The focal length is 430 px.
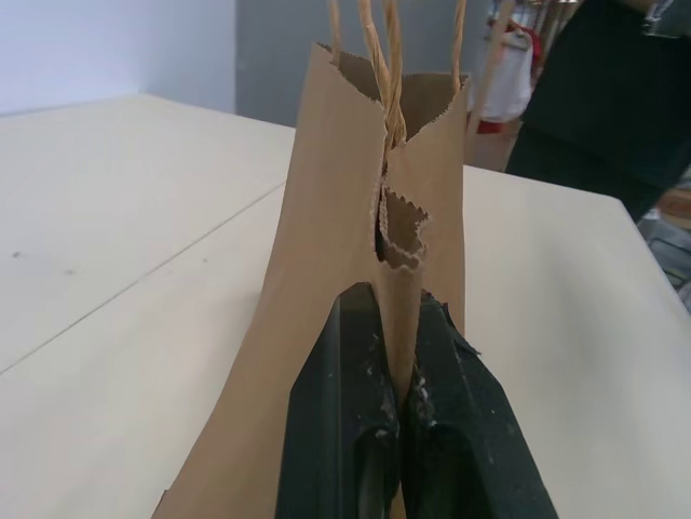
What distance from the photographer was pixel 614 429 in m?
0.225

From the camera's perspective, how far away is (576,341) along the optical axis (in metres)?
0.285

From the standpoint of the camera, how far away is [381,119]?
8.6 cm

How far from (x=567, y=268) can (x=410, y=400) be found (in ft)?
1.181

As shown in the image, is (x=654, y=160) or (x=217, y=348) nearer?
(x=217, y=348)

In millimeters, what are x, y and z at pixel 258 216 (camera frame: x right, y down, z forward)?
(-77, -39, 380)

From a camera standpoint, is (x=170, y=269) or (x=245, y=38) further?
(x=245, y=38)

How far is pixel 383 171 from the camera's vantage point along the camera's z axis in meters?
0.086

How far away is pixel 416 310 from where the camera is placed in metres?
0.067

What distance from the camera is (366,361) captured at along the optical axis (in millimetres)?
62

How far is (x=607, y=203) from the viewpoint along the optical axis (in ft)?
1.776

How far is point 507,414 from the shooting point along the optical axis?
0.061m

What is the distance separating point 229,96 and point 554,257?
75.7cm

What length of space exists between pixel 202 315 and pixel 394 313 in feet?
0.706

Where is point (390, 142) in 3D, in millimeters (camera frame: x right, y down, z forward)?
(9, -25, 88)

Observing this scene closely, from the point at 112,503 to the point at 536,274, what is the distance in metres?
0.326

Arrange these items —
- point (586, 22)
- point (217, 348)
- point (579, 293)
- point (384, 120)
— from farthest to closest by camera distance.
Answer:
1. point (586, 22)
2. point (579, 293)
3. point (217, 348)
4. point (384, 120)

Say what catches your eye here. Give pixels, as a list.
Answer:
- paper bag (356, 271)
